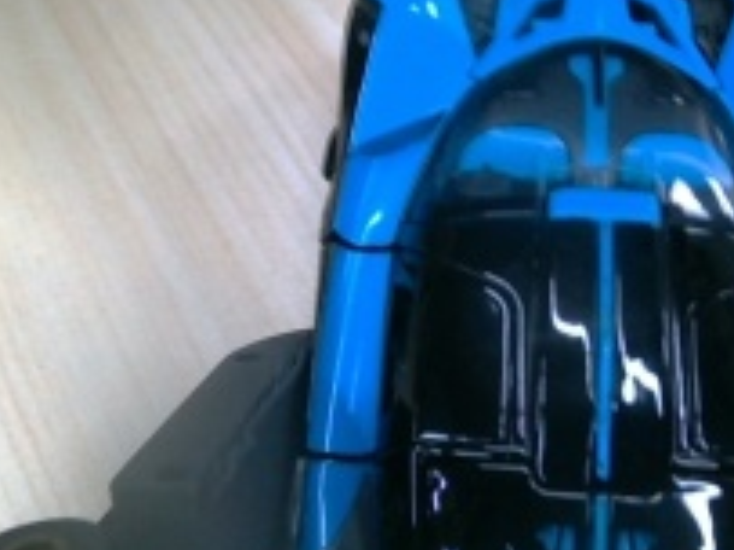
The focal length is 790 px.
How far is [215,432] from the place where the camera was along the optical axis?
0.231 ft

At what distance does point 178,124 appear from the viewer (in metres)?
0.138

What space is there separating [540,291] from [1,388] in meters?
0.087

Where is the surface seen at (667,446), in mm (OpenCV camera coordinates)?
(27, 15, 66)

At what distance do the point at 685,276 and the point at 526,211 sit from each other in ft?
0.054

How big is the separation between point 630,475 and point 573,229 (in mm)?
24

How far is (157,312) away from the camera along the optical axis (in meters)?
0.124

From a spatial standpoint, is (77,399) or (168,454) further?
(77,399)

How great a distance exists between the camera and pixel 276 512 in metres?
0.074

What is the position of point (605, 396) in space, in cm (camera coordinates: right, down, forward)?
(2.1, 1.1, 6.8)

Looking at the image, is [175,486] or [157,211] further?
[157,211]

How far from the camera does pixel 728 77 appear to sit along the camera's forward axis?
77mm

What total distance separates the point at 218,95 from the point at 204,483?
89 millimetres

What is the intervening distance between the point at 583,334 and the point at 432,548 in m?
0.024

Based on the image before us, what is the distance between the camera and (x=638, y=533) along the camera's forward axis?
0.212 ft

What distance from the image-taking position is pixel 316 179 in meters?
0.129

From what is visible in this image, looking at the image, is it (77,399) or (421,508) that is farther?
(77,399)

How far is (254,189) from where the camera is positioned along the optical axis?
13.0cm

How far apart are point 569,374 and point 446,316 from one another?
0.013 m

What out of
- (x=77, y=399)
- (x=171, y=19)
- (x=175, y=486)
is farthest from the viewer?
(x=171, y=19)

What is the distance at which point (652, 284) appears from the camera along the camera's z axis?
0.070 m

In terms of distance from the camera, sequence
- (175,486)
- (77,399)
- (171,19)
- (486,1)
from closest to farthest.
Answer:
1. (175,486)
2. (486,1)
3. (77,399)
4. (171,19)

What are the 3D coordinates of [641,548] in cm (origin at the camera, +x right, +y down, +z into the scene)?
(2.4, 2.4, 6.4)
